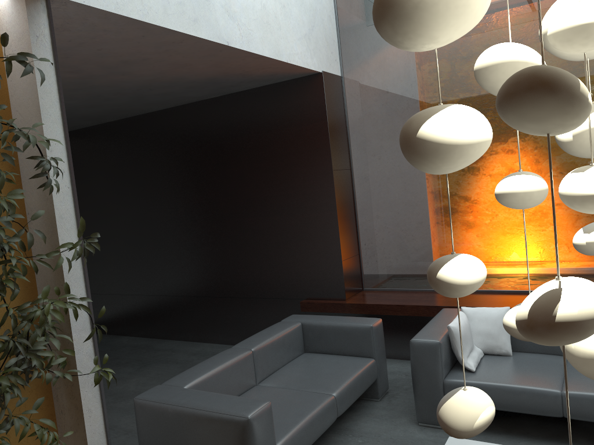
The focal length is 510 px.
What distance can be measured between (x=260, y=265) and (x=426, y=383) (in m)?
2.71

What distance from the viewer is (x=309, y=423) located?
10.7ft

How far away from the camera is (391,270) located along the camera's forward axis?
5667 mm

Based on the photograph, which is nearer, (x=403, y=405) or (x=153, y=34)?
(x=153, y=34)

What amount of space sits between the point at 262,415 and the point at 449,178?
3320 mm

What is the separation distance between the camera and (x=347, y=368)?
4058mm

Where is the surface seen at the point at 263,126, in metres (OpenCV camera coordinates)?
(-0.37, -1.07, 5.73)

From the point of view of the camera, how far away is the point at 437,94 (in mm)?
5197

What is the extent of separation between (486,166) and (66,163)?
12.7ft

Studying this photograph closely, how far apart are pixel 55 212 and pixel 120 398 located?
9.74 feet

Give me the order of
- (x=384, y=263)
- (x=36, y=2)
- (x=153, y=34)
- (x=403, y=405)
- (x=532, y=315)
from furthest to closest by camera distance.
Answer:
(x=384, y=263) → (x=403, y=405) → (x=153, y=34) → (x=36, y=2) → (x=532, y=315)

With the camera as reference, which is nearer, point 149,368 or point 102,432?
point 102,432

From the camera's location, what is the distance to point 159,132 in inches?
257

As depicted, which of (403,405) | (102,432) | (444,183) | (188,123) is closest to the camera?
(102,432)

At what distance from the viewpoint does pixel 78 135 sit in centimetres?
733

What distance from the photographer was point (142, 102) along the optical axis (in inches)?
231

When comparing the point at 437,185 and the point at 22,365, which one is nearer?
the point at 22,365

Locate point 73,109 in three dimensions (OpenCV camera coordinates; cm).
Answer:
(-254, -129, 587)

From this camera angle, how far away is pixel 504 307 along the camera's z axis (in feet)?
13.2

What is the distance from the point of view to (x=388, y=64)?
541 cm

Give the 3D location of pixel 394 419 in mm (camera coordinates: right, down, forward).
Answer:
(748, 1520, 3958)

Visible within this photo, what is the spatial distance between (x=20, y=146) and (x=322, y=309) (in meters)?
3.53

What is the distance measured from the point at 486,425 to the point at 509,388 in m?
3.10
